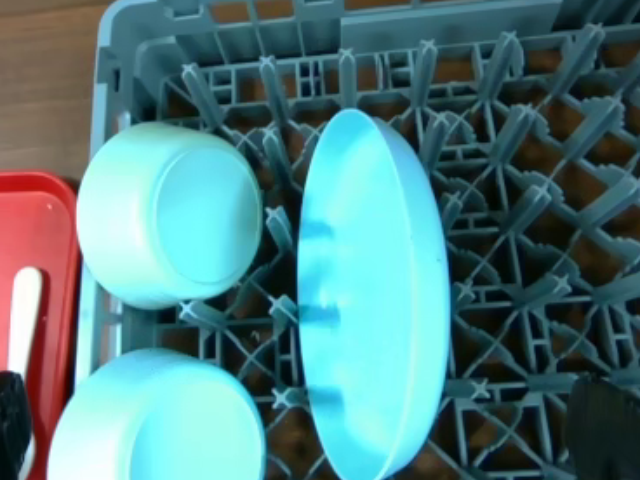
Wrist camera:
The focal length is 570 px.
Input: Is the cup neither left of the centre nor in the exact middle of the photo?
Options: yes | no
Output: no
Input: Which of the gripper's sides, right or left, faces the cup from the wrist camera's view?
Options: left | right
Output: left
